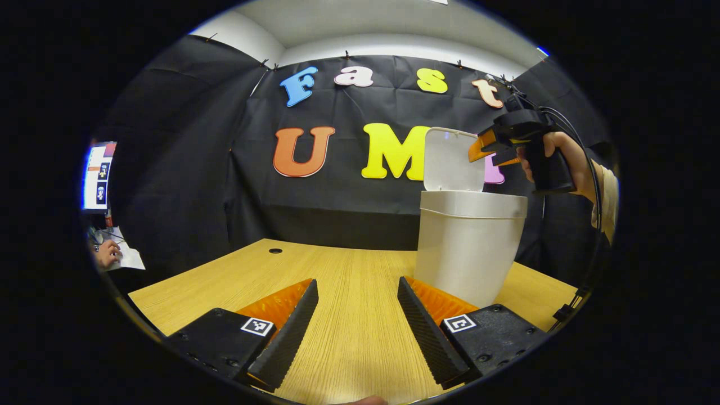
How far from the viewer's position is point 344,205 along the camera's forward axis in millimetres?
726

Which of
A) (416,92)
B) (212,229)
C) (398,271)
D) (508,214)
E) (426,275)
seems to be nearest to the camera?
(508,214)

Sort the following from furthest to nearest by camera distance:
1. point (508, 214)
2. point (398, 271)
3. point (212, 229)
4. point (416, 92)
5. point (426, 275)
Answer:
point (416, 92)
point (212, 229)
point (398, 271)
point (426, 275)
point (508, 214)

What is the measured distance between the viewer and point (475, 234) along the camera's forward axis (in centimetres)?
22.5

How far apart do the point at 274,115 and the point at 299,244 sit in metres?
0.759

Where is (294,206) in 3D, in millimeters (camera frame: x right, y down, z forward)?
(-273, -4, 736)

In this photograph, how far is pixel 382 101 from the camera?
74.4 centimetres

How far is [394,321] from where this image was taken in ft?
0.870

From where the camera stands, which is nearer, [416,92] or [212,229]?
[212,229]

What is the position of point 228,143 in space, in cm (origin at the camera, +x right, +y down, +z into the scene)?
(-67.3, -37.7, 69.8)

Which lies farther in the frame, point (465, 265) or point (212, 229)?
point (212, 229)

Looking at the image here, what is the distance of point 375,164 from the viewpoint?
0.737 metres

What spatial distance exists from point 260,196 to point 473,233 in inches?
31.97

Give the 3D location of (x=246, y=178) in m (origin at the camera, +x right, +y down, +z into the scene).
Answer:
(-0.529, -0.153, 0.726)

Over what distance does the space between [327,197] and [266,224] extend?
334mm

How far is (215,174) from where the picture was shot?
653 millimetres

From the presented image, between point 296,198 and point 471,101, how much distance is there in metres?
1.062

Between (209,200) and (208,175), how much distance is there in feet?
0.446

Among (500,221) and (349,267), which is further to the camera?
(349,267)

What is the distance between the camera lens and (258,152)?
743mm

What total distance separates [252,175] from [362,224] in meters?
0.577

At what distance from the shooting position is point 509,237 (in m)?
0.220

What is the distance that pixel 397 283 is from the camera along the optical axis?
42.8cm
